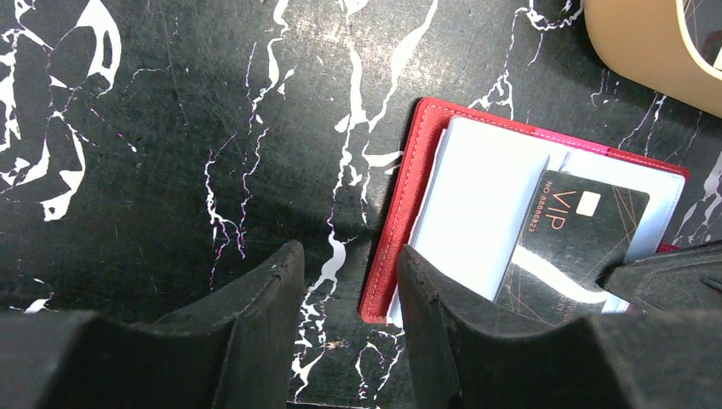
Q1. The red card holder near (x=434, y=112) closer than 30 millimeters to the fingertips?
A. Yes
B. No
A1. B.

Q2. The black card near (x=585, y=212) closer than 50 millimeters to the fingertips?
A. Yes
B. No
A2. B.

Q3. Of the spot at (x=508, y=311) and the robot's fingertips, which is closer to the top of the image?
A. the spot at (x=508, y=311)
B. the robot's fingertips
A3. B.

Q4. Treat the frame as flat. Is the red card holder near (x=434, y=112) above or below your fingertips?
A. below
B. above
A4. B.

